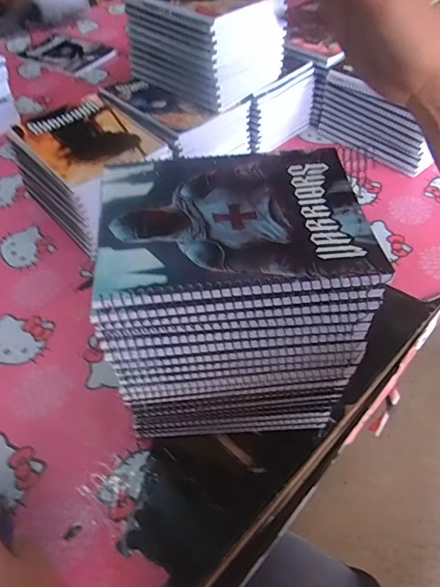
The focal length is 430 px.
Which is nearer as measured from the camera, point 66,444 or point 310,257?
point 310,257

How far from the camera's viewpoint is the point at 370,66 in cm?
31.2

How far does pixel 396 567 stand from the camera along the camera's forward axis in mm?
1152

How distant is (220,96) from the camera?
0.638 metres

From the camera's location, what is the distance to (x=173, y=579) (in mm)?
373

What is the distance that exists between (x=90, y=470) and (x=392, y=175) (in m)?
0.656

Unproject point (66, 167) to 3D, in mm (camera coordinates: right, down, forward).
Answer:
(-202, -166, 564)

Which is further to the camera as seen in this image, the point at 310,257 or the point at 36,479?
the point at 36,479

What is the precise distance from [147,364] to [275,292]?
11.5 centimetres

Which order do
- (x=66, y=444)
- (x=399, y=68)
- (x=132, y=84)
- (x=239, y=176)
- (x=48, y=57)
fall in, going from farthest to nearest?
(x=48, y=57)
(x=132, y=84)
(x=66, y=444)
(x=239, y=176)
(x=399, y=68)

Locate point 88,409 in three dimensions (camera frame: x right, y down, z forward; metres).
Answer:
(-0.146, 0.129, 0.472)

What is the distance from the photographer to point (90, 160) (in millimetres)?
587

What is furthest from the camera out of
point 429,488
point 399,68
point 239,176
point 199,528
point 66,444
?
point 429,488

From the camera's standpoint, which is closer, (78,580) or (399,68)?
(399,68)

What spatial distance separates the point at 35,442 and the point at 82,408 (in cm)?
5.8

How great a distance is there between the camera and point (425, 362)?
1610 mm

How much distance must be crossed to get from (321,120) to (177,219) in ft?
1.971

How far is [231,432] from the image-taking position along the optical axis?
0.448 m

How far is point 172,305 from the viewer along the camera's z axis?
280 millimetres

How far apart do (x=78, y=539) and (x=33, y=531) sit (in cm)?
4.4

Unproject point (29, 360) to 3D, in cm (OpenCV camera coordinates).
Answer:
(-23.1, 8.1, 51.5)

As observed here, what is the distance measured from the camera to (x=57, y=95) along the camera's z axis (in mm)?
948

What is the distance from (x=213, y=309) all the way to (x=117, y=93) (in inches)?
21.72
